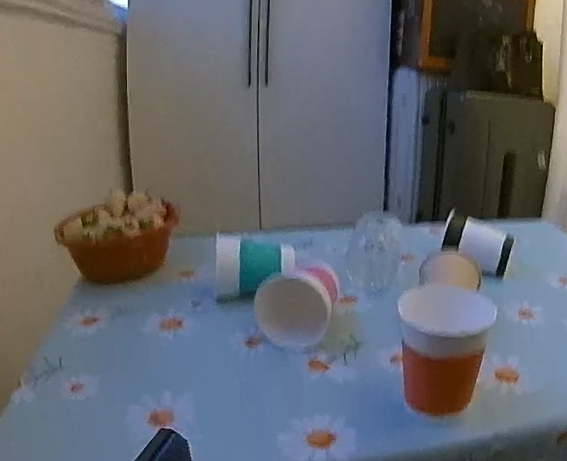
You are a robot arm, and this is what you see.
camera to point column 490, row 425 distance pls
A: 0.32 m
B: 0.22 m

A

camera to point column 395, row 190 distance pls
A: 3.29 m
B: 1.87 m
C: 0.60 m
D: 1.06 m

B

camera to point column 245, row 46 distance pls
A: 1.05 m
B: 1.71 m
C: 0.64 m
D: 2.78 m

B

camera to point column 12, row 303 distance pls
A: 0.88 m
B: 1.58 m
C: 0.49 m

A

